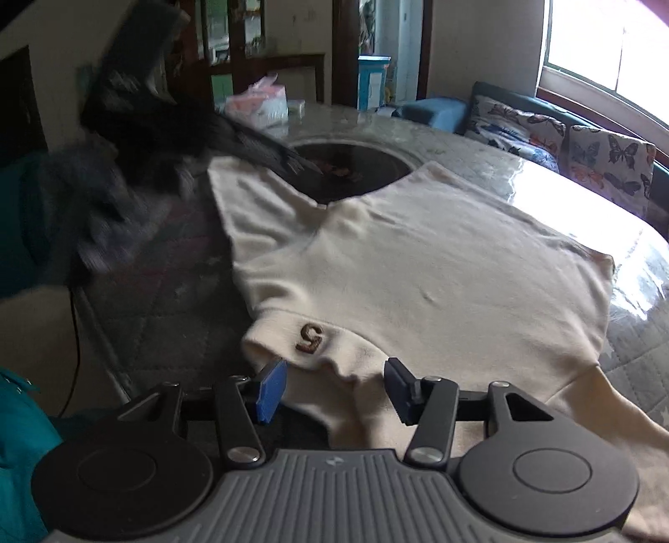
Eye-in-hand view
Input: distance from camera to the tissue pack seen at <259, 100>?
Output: Depth: 51.9 centimeters.
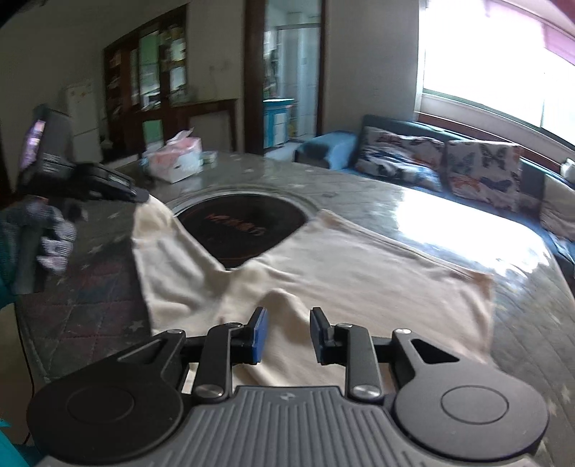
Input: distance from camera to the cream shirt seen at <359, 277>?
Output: Depth: 29.6 centimeters.
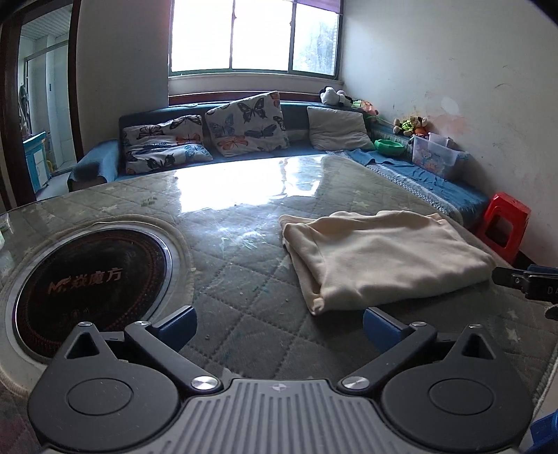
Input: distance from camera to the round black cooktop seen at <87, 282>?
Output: Depth: 23.7 centimeters.
